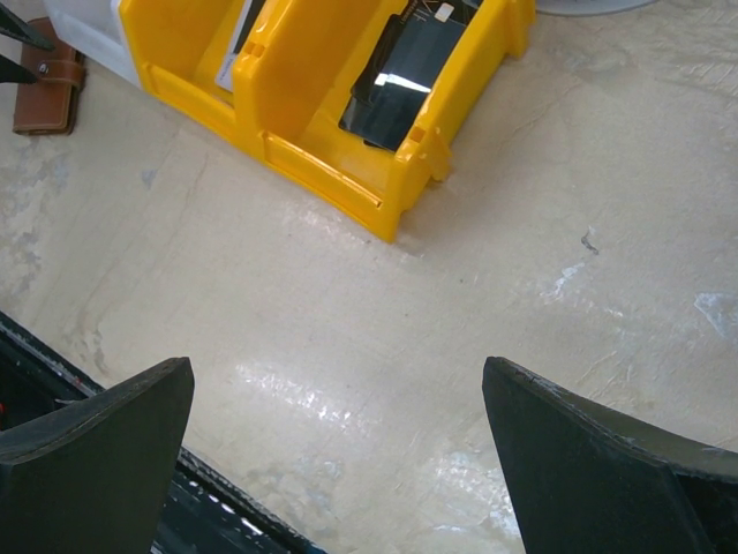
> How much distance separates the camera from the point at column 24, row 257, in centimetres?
46 cm
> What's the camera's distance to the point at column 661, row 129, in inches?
12 in
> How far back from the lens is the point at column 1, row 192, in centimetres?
48 cm
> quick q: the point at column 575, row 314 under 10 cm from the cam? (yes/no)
no
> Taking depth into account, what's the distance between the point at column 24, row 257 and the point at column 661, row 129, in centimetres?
53 cm
